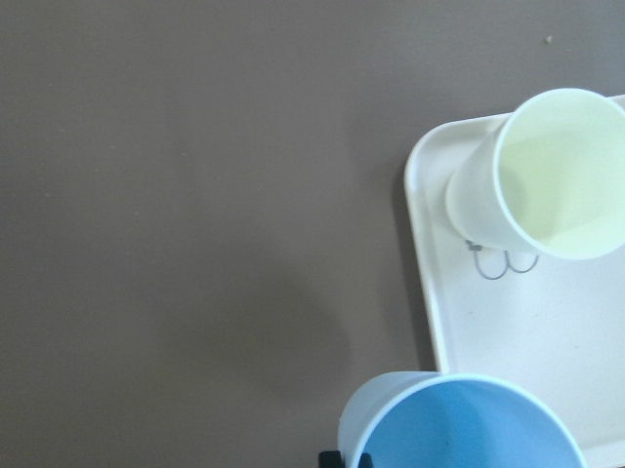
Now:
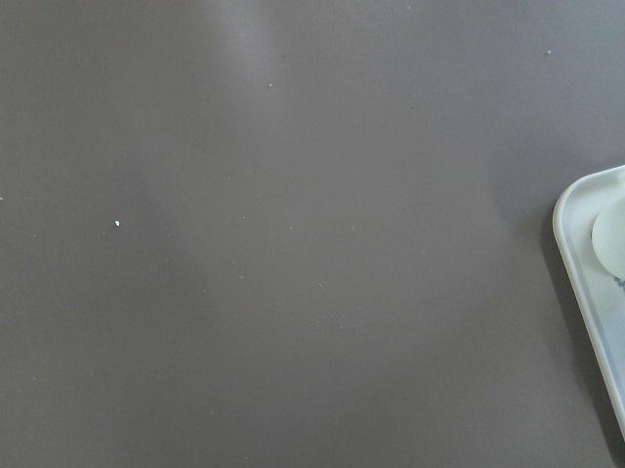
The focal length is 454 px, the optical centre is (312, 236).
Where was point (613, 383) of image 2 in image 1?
[444, 352]
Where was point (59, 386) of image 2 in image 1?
out of view
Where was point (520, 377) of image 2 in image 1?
[345, 335]
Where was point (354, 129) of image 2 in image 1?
[199, 42]
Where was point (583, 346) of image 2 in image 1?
[421, 310]
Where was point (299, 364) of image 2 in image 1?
[100, 294]
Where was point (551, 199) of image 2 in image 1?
[410, 147]
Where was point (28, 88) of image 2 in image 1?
out of view
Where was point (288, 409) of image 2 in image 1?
[81, 341]
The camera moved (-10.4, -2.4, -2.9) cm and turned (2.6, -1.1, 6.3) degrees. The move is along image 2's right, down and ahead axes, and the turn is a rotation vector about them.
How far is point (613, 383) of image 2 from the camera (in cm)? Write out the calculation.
In image 1: (444, 352)
Lens distortion: small
With the camera's turn undone = (444, 352) rotated by (-2.6, 1.1, -6.3) degrees = (468, 359)
Parallax in x = 468 - 613 = -145 px
Pixels from centre = 468 - 312 = 156 px
Depth = (focal length · move right - pixels from centre · move ahead) / parallax = (454 · (-10.4) - 156 · (-2.9)) / (-145) = (-4721.6 - (-452.4)) / (-145) = -4269.2 / (-145) = 29.4 cm
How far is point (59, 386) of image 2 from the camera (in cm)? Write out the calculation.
In image 1: out of view, so can't triangulate
Depth ≈ 28.2 cm
